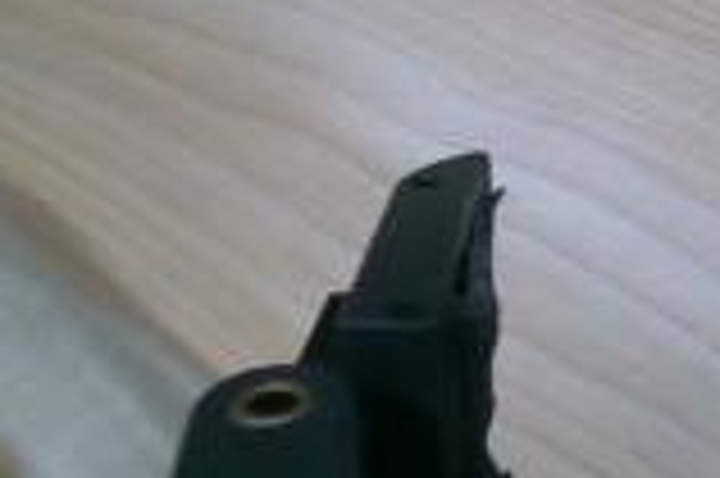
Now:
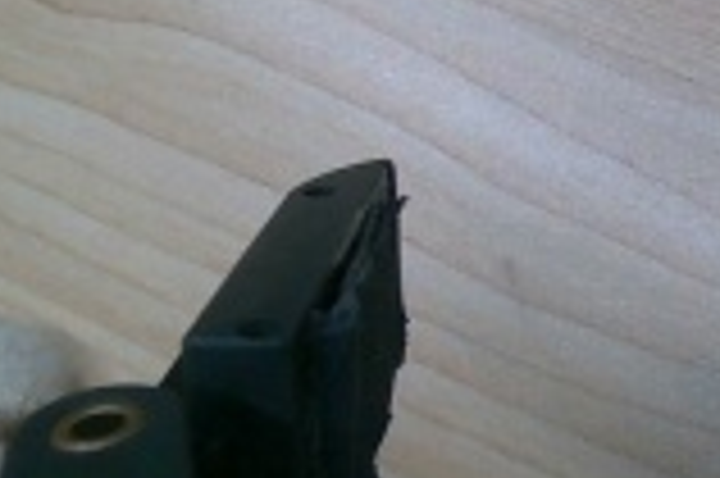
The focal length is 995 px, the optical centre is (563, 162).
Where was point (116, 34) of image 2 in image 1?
hidden
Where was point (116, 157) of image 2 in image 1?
hidden
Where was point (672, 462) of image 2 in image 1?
out of view
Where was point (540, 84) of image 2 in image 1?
out of view
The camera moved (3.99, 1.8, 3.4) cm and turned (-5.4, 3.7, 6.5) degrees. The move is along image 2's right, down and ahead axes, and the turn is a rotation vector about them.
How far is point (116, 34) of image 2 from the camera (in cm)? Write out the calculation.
Match in image 1: hidden, so can't triangulate
Depth by eye ≈ 16.8 cm
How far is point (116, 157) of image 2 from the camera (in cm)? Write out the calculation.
Match in image 1: hidden, so can't triangulate
Depth by eye ≈ 15.6 cm
